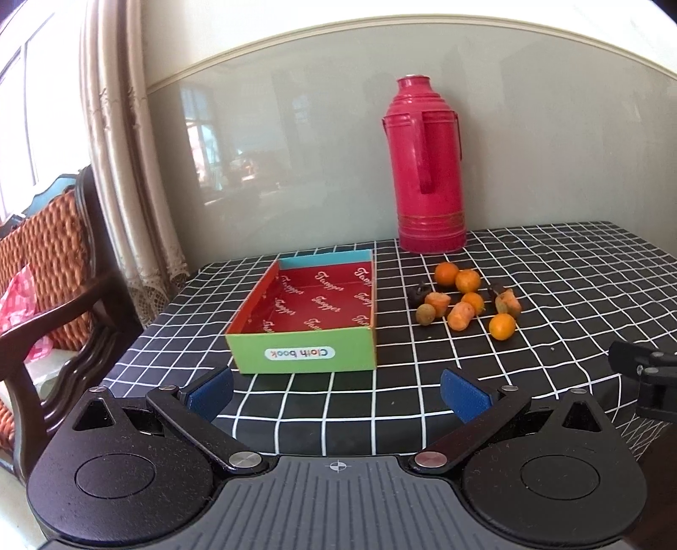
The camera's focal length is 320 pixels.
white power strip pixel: not visible
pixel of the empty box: (313, 313)
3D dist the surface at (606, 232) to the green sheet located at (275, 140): no green sheet in this image
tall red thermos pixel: (427, 169)
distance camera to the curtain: 58.6cm
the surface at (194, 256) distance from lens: 82.4cm
